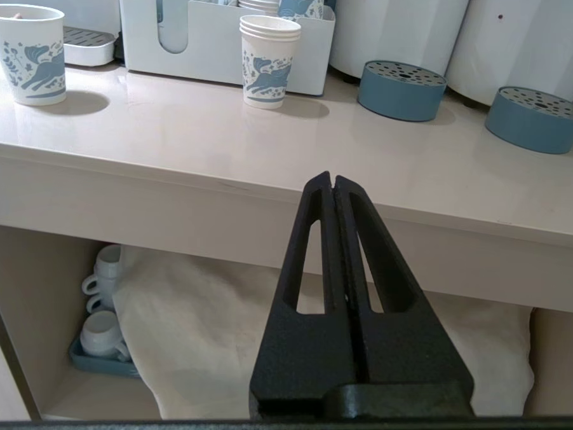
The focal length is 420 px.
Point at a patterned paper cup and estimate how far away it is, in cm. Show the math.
Pixel: (26, 53)
Endpoints: (20, 4), (22, 104)
Size in pixels = sqrt((22 - 20)^2 + (104 - 4)^2) = 100 px
Real size ≈ 10.6 cm
Distance = focal length * real size / size in pixels = 420 * 10.6 / 100 = 44.5 cm
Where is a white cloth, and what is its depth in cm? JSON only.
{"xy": [220, 347], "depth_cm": 67.0}
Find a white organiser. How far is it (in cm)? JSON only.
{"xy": [195, 42], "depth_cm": 55.0}
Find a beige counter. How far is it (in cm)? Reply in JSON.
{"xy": [296, 156], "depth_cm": 43.3}
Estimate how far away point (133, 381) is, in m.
0.727
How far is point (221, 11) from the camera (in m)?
0.529
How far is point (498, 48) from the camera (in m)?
0.601
